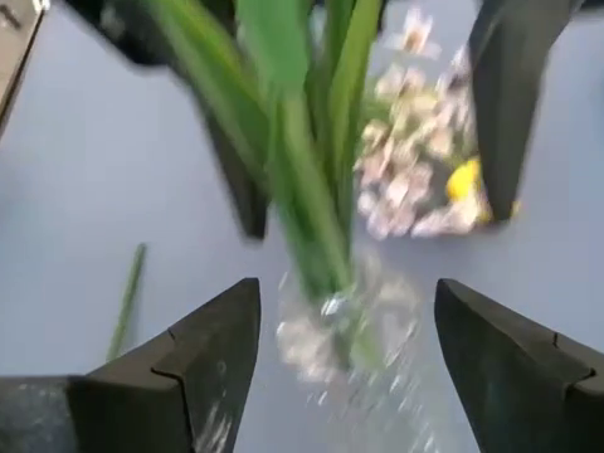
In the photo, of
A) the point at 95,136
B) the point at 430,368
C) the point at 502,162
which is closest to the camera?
the point at 502,162

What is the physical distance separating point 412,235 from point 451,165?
0.195ft

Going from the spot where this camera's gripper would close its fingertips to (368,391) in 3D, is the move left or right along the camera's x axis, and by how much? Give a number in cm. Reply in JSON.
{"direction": "right", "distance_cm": 2.5}

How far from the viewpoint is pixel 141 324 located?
29.2 cm

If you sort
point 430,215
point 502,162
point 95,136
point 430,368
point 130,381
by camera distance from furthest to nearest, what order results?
point 95,136
point 430,215
point 430,368
point 502,162
point 130,381

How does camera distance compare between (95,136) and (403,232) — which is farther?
(95,136)

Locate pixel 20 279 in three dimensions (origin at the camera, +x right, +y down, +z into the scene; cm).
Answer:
(-22.6, 4.3, 33.3)

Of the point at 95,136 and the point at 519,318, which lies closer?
the point at 519,318

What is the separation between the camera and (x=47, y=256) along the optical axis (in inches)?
13.37

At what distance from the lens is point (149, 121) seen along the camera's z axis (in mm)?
397

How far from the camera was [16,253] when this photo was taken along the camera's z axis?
34.7 centimetres

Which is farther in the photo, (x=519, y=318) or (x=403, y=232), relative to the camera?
(x=403, y=232)

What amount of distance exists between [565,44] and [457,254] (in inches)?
9.03

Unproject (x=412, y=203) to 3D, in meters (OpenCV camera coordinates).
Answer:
(0.079, -0.017, 0.290)

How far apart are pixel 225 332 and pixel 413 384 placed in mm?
194

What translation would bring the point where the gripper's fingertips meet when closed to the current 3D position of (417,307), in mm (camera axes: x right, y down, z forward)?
(60, 33, 150)

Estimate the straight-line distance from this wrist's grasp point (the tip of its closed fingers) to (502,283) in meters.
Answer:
0.186

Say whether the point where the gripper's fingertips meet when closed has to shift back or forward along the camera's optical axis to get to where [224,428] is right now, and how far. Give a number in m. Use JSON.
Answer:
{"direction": "back", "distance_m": 0.031}

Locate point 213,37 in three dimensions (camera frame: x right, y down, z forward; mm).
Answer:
(-21, -45, 98)

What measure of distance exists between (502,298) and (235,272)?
180 millimetres

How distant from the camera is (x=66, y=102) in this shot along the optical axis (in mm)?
436

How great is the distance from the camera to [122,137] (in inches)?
15.45

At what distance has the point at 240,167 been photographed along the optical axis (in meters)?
0.121

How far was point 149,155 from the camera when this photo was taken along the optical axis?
37.4 centimetres

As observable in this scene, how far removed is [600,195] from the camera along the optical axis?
0.271m

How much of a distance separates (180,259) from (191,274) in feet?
0.057

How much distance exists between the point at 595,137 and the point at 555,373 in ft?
1.010
